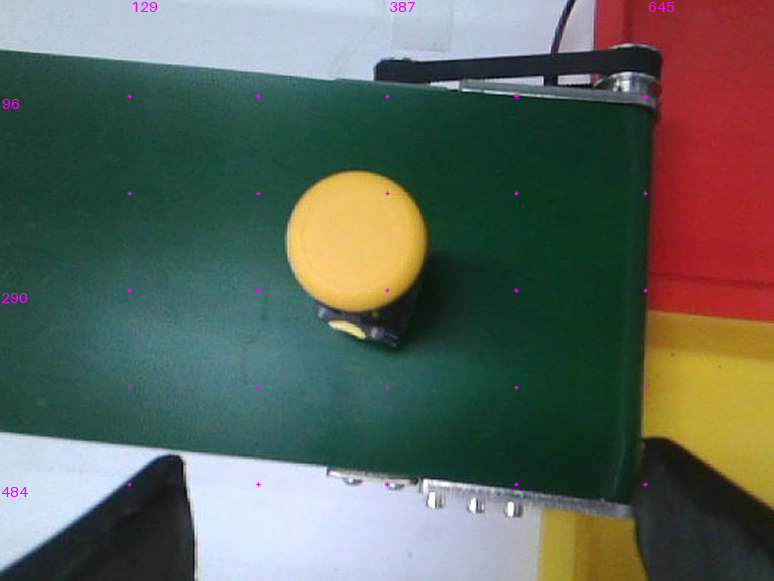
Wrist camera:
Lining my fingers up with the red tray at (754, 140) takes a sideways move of 0.163 m right.
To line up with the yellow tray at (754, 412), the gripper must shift right.
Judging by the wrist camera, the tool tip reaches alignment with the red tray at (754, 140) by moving up.
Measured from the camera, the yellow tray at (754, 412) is 0.317 m away.
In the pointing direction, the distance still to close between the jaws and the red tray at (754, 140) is 0.254 m.
